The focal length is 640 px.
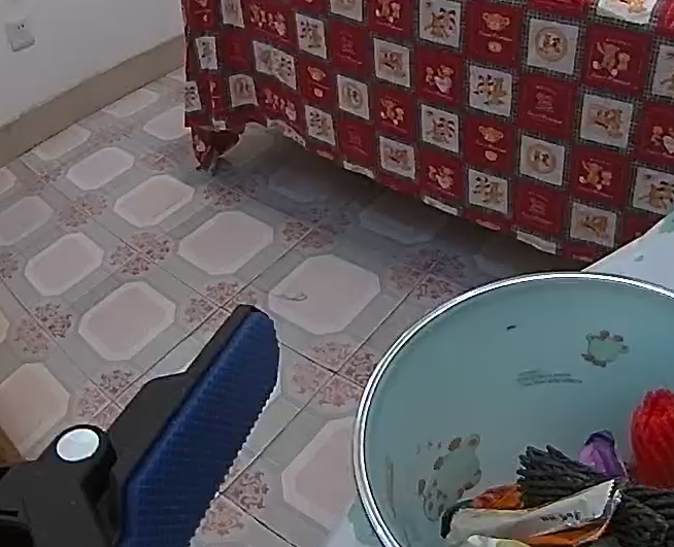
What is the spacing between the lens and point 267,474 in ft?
3.239

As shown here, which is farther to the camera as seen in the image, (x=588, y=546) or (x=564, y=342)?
(x=564, y=342)

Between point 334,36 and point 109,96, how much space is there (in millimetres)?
1283

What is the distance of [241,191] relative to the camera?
1.571 metres

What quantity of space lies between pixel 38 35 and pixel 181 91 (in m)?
0.540

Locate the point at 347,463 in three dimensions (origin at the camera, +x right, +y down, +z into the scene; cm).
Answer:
(0.3, 29.9, 98.3)

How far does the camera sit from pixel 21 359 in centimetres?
123.1

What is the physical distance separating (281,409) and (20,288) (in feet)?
2.492

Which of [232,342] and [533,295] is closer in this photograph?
[232,342]

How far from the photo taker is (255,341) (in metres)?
0.117

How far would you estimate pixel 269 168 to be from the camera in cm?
162.3

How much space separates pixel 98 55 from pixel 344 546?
1956 millimetres

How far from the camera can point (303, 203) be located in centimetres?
149.5

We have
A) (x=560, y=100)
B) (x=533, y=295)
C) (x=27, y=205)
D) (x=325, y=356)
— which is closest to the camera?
(x=533, y=295)

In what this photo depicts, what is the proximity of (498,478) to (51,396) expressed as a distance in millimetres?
975

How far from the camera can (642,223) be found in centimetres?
87.9

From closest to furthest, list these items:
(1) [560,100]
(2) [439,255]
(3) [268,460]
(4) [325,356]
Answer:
(1) [560,100], (3) [268,460], (4) [325,356], (2) [439,255]

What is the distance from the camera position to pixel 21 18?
172.1 centimetres

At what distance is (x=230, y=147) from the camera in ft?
5.668

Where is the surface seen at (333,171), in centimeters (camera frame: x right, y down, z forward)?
(-1.0, -24.9, 156.5)

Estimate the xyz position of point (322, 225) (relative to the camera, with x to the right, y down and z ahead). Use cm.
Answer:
(-3.3, -10.6, 142.8)

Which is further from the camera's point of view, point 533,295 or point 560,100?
point 560,100

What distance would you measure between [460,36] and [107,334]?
90.1 cm
